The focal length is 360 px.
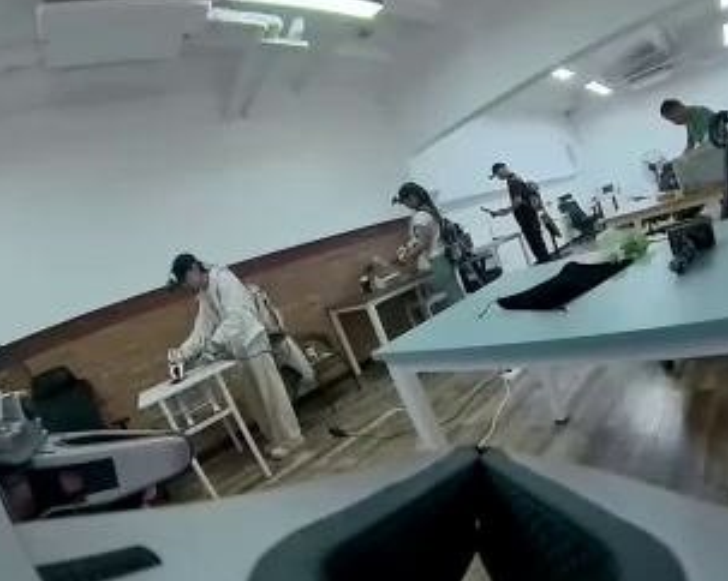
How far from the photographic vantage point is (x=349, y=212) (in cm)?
380.3

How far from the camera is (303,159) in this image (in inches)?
142.93

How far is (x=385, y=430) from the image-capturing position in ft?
7.168

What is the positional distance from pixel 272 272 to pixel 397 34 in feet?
8.996

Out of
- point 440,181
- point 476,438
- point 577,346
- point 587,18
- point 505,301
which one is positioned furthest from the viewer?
point 440,181

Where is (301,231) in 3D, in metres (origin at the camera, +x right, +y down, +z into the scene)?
(-0.605, -0.554, 3.563)

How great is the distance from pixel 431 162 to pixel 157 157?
298.0 centimetres

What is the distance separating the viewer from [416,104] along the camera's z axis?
12.347ft

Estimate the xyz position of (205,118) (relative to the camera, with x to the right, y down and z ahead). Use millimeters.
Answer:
(-1519, -1522, 3221)

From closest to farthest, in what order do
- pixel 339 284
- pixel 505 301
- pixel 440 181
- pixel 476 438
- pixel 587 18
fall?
pixel 505 301, pixel 476 438, pixel 587 18, pixel 339 284, pixel 440 181

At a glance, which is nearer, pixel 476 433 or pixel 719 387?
pixel 719 387

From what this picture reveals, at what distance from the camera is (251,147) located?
3.397 metres

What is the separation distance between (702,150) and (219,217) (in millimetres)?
3764

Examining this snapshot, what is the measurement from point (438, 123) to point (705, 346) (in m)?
3.744

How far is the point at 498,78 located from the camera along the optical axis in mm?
2857

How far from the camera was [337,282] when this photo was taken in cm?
374.6

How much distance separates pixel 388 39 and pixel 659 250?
375.6 cm

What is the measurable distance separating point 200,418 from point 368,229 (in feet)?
8.314

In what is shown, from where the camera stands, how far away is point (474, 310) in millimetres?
1058

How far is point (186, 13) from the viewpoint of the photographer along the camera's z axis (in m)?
1.845

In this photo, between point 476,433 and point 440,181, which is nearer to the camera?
point 476,433

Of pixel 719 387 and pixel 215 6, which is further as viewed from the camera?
pixel 215 6

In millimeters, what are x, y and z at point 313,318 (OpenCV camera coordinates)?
(-485, 263, 3592)
